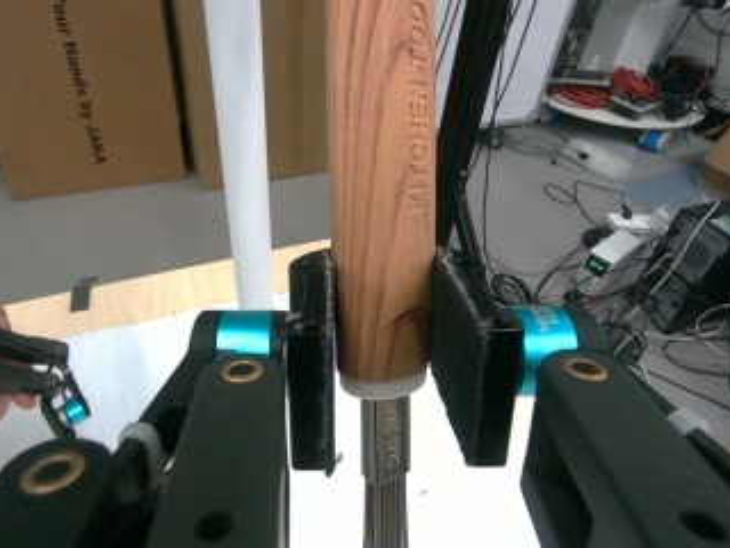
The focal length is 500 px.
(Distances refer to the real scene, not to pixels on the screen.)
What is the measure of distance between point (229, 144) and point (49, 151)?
72.79 inches

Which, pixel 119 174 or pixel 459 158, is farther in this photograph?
pixel 119 174

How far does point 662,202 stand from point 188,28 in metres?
1.947

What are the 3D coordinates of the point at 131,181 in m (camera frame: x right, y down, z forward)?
(-0.904, -0.358, 1.853)

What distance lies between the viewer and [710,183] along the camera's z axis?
2.287m

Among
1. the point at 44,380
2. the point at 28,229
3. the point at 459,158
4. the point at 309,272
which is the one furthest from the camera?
the point at 28,229

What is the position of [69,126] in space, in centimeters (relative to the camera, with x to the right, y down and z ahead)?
(-102.5, -51.1, 164.2)

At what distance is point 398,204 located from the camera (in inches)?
3.80

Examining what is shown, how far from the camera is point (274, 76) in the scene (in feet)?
5.600

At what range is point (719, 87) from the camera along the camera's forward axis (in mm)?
2709

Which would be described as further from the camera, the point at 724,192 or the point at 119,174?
the point at 724,192

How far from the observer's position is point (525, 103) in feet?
7.964

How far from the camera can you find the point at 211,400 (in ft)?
0.201

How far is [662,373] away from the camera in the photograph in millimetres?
1430

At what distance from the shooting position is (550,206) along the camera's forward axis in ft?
6.679

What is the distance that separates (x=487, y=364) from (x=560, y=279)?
5.697 ft

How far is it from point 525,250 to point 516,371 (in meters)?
1.813

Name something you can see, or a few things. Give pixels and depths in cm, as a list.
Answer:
- wooden handle [384, 172]: 9.5 cm
